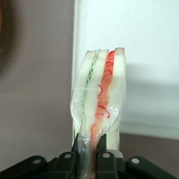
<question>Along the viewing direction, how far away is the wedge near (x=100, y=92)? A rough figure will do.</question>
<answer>6 in</answer>
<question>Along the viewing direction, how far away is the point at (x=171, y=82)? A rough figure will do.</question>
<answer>12 in</answer>
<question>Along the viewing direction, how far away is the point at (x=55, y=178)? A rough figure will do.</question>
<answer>4 in</answer>
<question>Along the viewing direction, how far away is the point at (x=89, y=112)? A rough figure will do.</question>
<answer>6 in</answer>
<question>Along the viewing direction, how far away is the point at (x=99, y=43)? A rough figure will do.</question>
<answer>13 in</answer>
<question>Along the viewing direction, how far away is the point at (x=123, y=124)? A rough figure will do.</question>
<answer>14 in</answer>
